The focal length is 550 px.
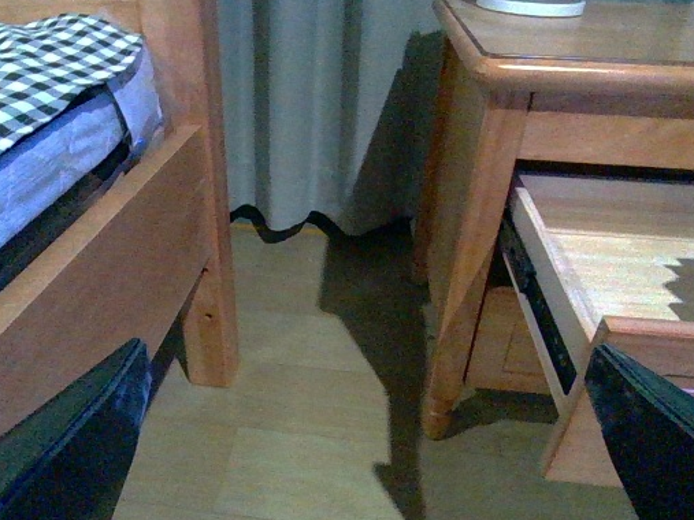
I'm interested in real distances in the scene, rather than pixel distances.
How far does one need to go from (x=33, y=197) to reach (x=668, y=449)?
0.35m

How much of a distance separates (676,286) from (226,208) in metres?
0.44

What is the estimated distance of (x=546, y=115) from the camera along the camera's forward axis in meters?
0.47

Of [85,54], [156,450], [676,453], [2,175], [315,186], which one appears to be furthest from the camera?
[315,186]

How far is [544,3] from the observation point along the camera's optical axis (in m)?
0.63

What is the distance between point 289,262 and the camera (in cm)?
105.4

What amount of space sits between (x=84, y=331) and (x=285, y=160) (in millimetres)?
708

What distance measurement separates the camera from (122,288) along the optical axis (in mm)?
392

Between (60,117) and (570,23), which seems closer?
(60,117)

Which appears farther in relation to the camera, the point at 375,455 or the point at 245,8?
the point at 245,8

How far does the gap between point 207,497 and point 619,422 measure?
61.5cm

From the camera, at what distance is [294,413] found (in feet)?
2.40

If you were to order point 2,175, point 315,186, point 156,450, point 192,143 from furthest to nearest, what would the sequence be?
point 315,186
point 156,450
point 192,143
point 2,175

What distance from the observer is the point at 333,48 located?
921 mm

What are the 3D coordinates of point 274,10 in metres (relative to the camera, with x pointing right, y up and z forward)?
(-0.114, 0.392, 0.841)

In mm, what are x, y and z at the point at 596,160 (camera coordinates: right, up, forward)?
(219, 88, 491)

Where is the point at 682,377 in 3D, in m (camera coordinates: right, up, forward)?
(0.179, -0.062, 0.301)

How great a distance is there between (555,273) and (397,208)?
2.356ft

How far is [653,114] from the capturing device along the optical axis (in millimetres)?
466

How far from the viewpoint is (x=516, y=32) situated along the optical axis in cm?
53.7

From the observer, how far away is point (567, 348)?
0.34 metres

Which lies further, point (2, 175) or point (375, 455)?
point (375, 455)

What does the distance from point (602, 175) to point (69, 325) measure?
0.46 meters
